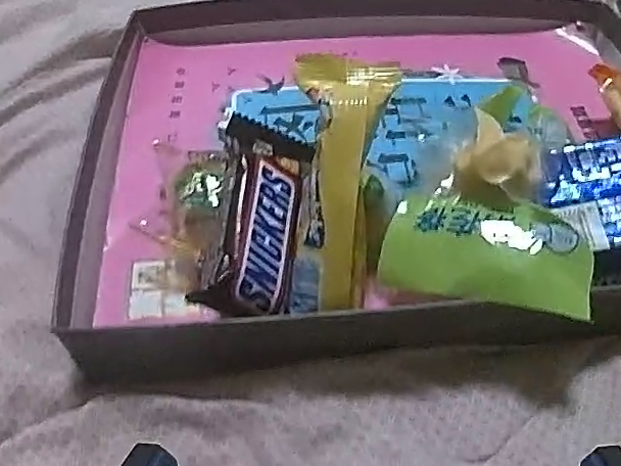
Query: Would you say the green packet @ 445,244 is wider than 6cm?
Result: Nope
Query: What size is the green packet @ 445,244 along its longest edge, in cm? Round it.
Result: Approx. 8cm
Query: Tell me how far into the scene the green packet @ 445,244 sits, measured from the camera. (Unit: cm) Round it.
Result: Approx. 23cm
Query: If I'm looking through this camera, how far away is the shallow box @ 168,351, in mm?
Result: Approx. 214mm
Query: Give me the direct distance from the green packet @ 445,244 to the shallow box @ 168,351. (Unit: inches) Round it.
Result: Approx. 4in
